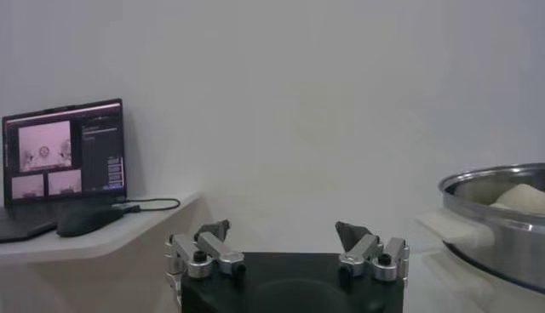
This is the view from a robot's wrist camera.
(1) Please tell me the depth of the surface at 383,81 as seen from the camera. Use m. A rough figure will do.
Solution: 0.64 m or so.
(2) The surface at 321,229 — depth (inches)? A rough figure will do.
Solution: About 27 in from the camera.
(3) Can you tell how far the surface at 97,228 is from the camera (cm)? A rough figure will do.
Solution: The surface at 97,228 sits about 46 cm away.
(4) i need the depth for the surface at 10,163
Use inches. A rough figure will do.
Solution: 30 in or so.
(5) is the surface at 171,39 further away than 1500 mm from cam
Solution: no
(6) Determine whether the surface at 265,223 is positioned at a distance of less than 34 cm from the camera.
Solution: no
